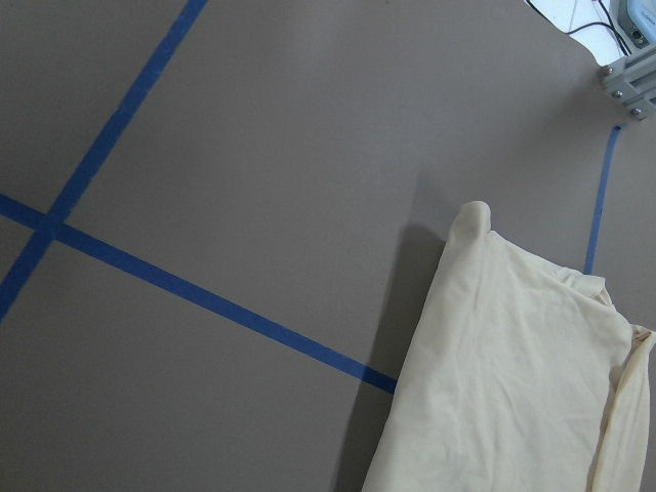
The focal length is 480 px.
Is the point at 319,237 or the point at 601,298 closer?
the point at 319,237

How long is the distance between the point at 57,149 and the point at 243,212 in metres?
0.109

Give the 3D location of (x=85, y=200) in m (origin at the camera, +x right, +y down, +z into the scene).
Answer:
(-0.135, -0.027, 0.265)

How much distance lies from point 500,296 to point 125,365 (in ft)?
0.898

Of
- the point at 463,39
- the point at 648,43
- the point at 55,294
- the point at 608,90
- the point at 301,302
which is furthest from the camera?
the point at 648,43

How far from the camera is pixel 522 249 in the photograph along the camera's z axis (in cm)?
40.4

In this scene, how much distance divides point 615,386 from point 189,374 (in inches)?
14.78

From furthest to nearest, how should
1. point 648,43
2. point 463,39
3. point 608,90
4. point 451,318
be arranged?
point 648,43 > point 608,90 > point 463,39 > point 451,318

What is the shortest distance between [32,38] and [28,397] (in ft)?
0.645

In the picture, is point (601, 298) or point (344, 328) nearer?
point (344, 328)

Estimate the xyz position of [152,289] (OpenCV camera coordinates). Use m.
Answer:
(-0.100, 0.023, 0.271)

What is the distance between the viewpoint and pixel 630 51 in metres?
0.730

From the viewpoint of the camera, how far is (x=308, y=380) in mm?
302

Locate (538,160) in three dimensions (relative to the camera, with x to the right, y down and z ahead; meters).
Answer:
(0.193, -0.081, 0.438)

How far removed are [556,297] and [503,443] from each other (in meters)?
0.131

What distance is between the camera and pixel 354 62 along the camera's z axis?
1.201 ft

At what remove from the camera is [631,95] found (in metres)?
0.492

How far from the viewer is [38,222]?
0.830 feet

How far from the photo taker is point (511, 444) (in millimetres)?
347

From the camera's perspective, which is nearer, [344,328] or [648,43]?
[344,328]

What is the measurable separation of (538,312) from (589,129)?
21.2cm

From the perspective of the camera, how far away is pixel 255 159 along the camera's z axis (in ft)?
1.032

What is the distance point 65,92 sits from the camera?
0.888 feet
